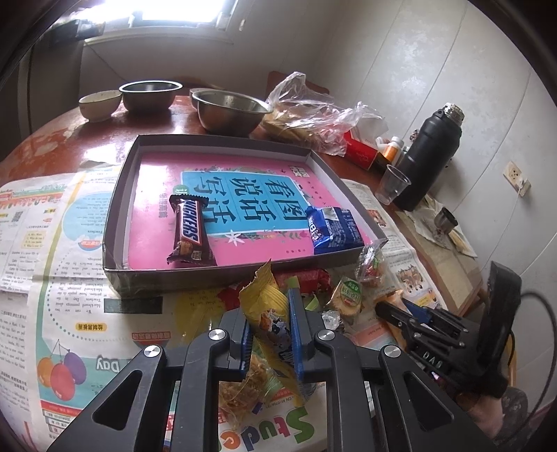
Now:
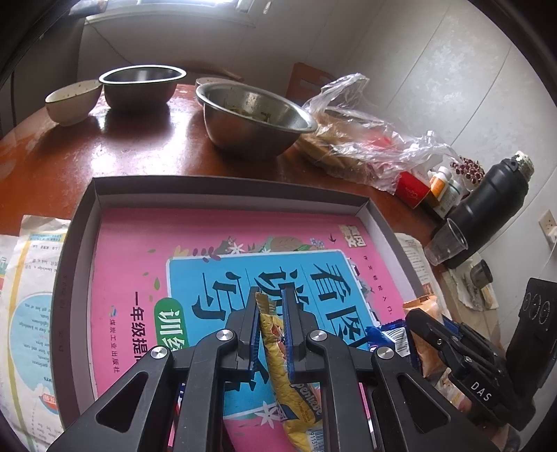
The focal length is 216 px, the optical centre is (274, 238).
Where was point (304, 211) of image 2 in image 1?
[263, 158]
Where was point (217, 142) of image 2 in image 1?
[208, 127]
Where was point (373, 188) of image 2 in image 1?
[327, 155]
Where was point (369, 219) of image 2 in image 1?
[314, 164]
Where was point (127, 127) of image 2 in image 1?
[142, 123]
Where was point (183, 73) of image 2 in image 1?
[179, 86]
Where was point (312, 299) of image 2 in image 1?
[265, 192]
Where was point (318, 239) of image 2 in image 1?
[272, 170]
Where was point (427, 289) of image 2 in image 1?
[374, 213]
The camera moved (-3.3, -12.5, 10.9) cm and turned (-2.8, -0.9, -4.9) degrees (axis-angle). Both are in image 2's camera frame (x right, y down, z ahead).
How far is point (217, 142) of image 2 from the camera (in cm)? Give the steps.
Match in image 1: (208, 127)
Lens distortion: too large to triangulate
Depth ≈ 25.3 cm
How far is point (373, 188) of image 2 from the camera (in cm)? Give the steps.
Match in image 1: (327, 155)
Lens distortion: too large to triangulate
Depth ≈ 38.2 cm
